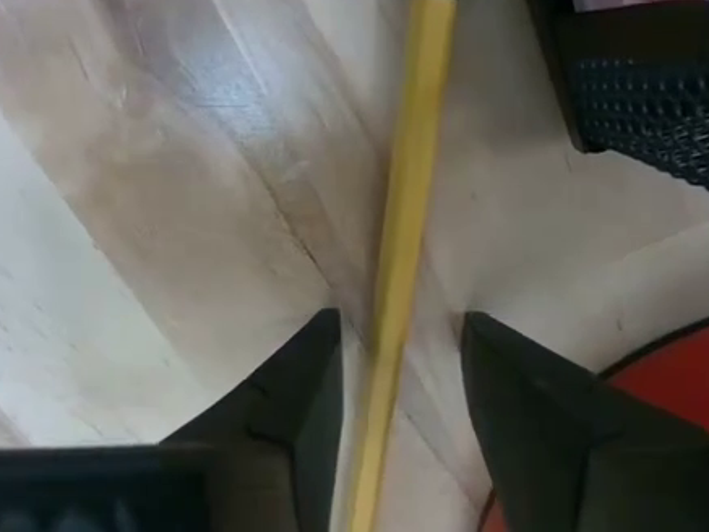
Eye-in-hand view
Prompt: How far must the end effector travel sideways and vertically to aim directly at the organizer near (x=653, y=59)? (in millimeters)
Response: 24 millimetres right / 54 millimetres up

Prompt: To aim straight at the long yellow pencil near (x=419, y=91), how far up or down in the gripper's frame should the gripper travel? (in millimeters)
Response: 48 millimetres up

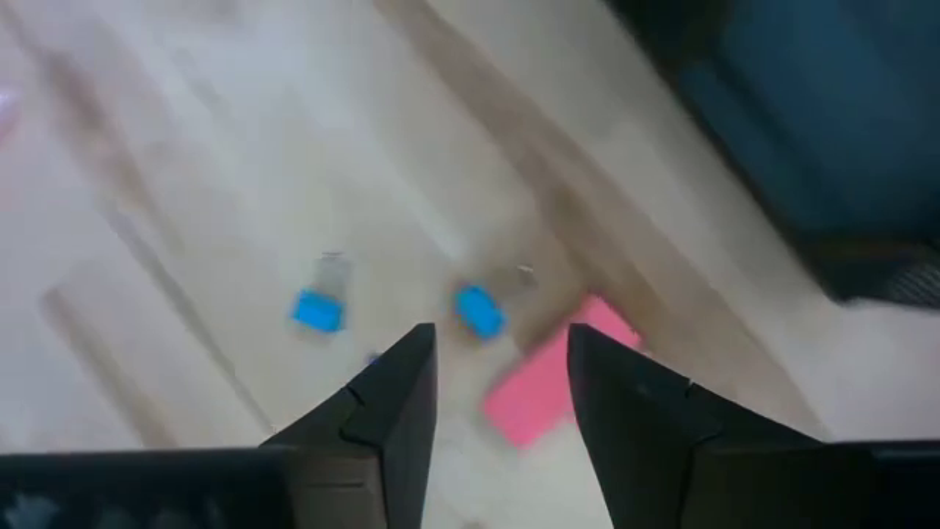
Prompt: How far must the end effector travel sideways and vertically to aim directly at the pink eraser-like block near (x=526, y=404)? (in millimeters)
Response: 7 millimetres right / 36 millimetres down

